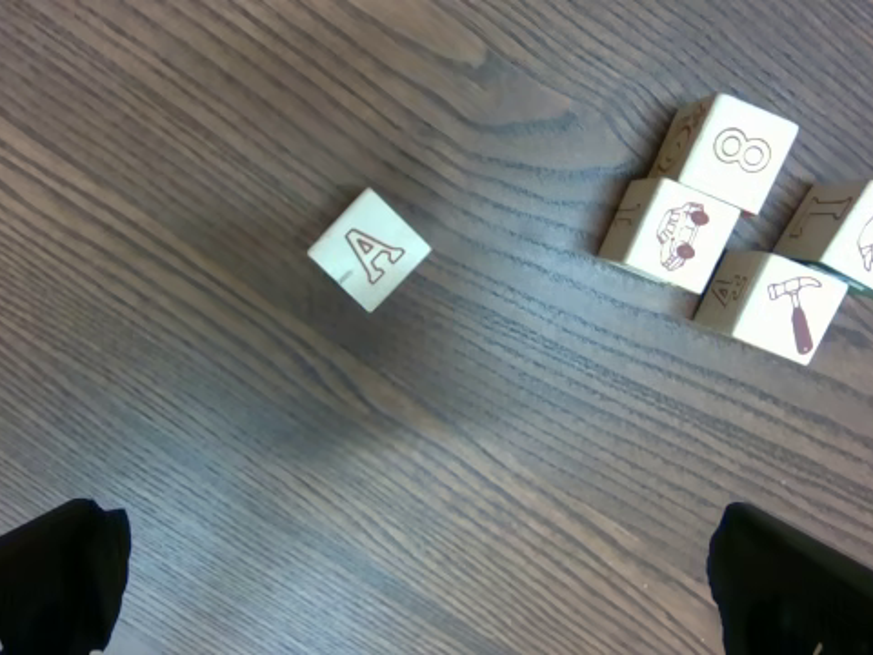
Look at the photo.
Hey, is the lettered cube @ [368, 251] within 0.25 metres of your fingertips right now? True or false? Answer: true
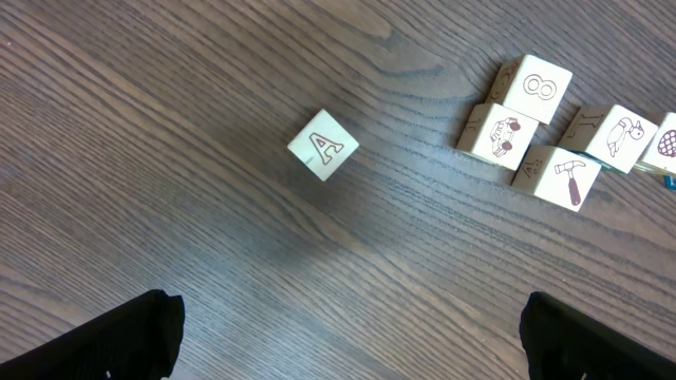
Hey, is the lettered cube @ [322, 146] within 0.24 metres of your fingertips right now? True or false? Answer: true
